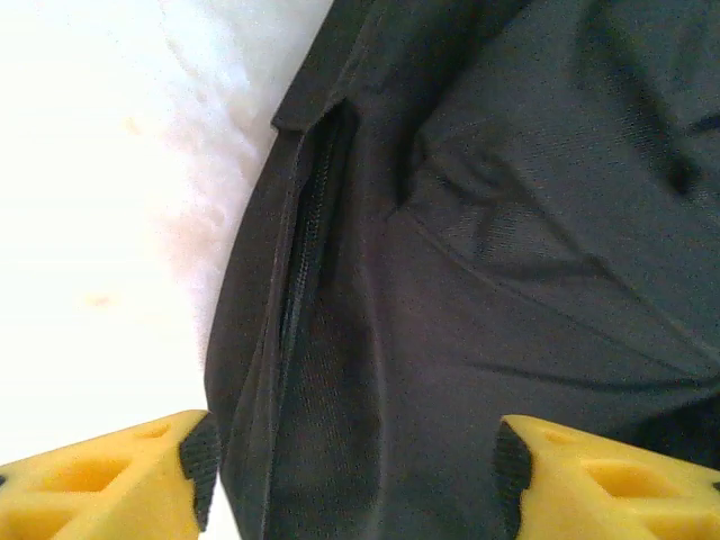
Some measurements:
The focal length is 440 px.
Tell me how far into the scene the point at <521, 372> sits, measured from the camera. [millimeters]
245 millimeters
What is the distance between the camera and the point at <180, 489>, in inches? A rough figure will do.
3 inches
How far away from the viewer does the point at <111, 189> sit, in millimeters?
208 millimeters
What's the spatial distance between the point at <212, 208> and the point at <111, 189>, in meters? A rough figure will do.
0.05 meters
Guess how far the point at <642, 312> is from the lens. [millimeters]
228 millimeters
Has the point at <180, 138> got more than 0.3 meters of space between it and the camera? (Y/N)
N
